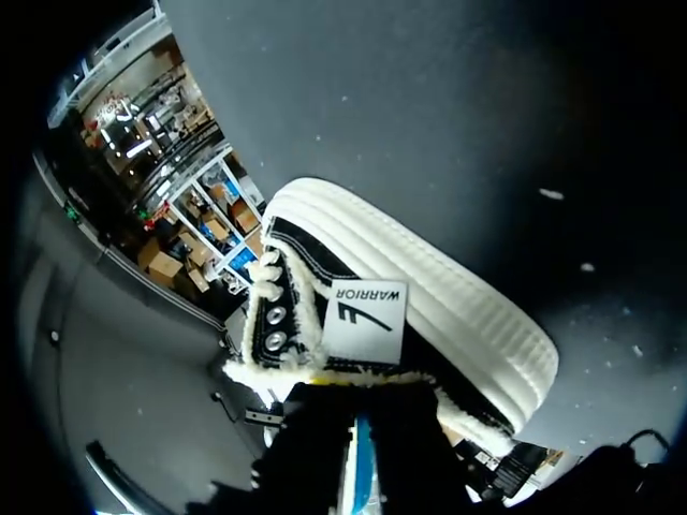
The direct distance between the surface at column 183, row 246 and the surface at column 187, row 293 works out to 118 cm.
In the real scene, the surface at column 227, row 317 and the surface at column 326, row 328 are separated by 471 cm, point to point.
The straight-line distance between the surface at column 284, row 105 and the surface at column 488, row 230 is 12 cm.
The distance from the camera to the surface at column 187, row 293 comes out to 288 cm.
